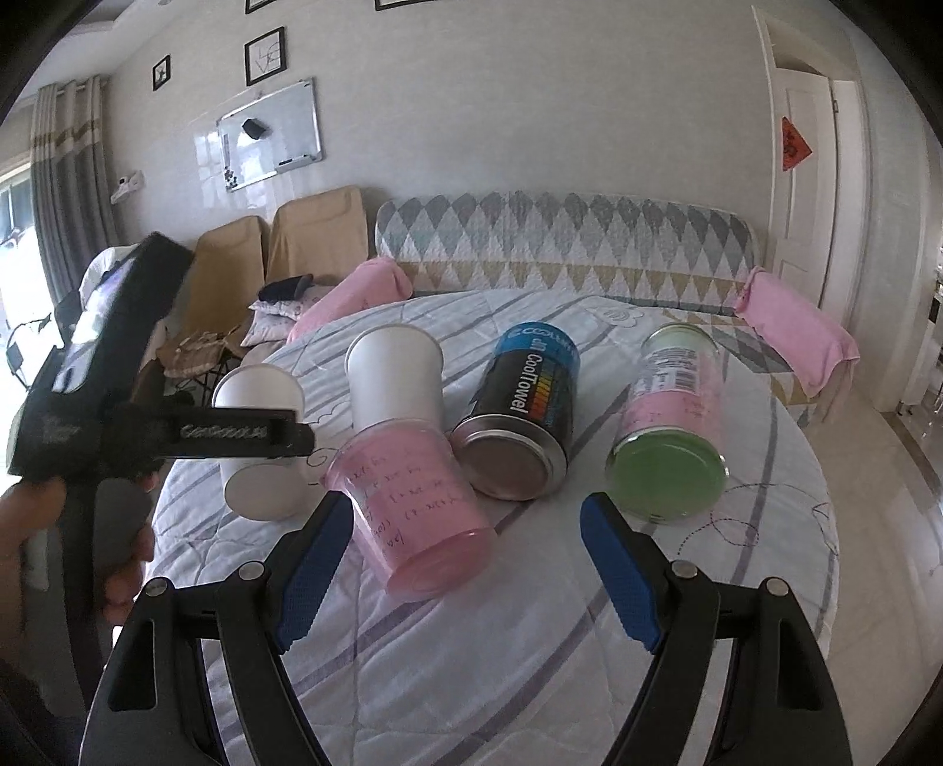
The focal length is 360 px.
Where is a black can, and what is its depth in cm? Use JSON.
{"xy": [512, 442], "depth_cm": 17.3}
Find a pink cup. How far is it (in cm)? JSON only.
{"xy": [424, 535], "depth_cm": 13.1}
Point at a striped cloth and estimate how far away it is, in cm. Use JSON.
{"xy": [522, 666], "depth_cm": 12.3}
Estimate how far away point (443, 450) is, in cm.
17.0
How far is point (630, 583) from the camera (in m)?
0.074
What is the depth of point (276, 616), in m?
0.060
